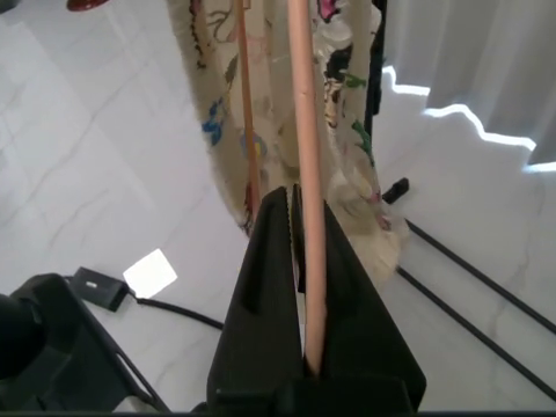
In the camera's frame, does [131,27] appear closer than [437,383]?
No

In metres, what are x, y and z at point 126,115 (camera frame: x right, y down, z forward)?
(-0.719, -0.445, 1.748)

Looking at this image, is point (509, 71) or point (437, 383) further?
point (509, 71)

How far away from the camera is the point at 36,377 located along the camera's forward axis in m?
0.39

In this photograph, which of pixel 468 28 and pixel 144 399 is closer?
pixel 144 399

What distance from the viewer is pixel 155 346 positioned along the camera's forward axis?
110.3 cm

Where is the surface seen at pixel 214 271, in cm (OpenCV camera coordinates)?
(-20.6, 20.6, 122.0)

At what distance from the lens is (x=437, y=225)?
119.8 centimetres

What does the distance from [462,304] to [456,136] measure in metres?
0.62

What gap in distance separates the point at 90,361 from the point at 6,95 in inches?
86.80

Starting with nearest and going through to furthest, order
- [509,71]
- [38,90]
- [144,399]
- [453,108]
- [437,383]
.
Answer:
[144,399] < [437,383] < [509,71] < [453,108] < [38,90]

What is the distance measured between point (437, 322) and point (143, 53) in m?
1.92

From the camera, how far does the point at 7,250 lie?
1376mm

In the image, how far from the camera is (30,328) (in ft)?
1.29

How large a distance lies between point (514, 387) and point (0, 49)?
3110mm

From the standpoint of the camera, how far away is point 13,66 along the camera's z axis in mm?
2149

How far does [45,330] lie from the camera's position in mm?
409

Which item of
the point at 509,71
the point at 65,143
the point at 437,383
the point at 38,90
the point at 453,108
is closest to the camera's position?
the point at 437,383

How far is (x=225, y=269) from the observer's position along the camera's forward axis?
122.1 centimetres

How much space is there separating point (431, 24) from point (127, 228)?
1.25 metres

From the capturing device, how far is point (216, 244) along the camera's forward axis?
1278mm

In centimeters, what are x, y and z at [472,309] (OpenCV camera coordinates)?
(53.0, 27.7, 104.3)

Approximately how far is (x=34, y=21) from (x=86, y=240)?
6.571 ft
